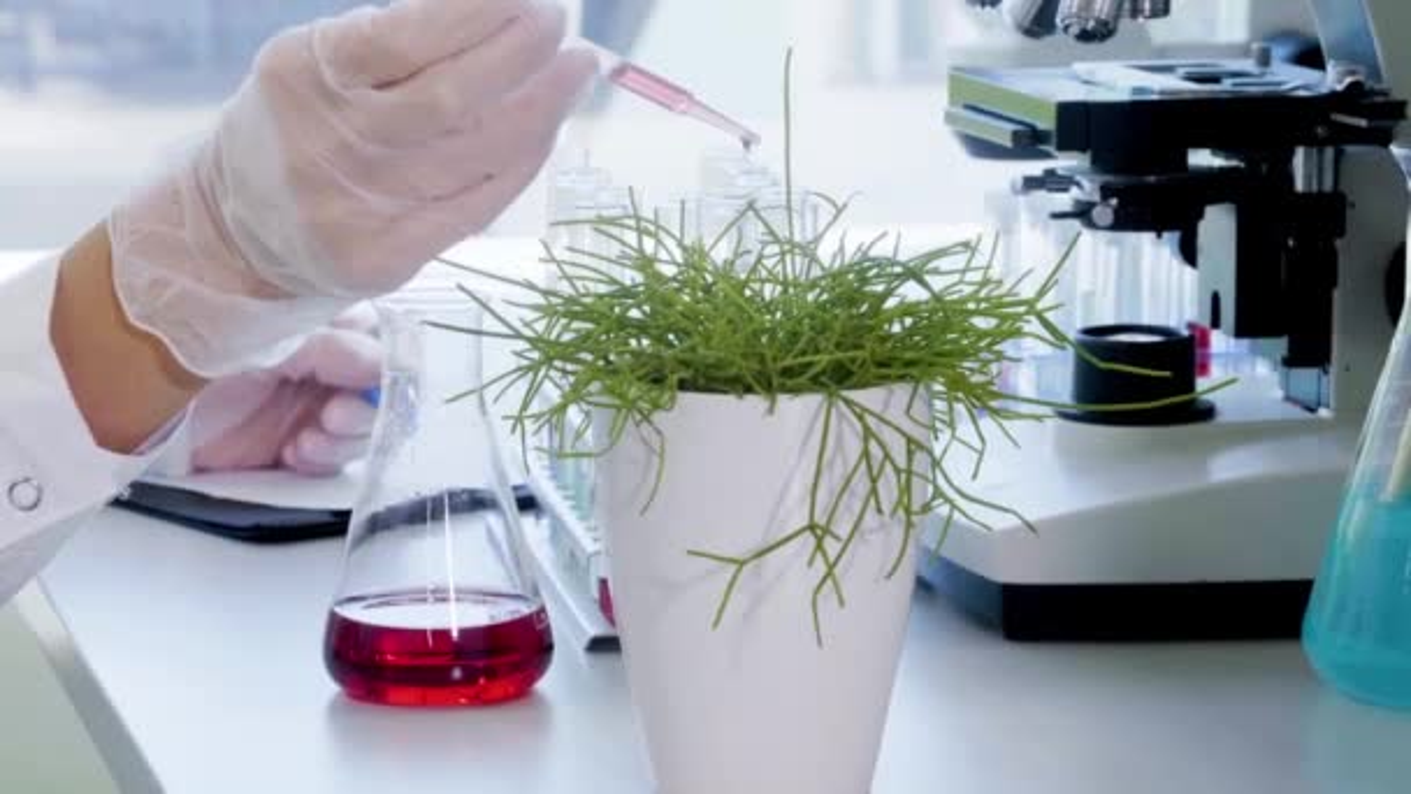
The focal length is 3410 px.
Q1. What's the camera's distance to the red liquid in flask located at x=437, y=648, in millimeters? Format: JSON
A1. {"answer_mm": 1205}

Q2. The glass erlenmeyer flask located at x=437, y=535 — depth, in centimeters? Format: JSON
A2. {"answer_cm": 122.5}

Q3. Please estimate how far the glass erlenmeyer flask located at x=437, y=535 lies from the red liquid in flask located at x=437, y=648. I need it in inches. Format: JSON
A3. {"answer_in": 1.7}

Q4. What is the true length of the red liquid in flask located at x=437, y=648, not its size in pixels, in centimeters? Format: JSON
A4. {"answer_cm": 8.0}

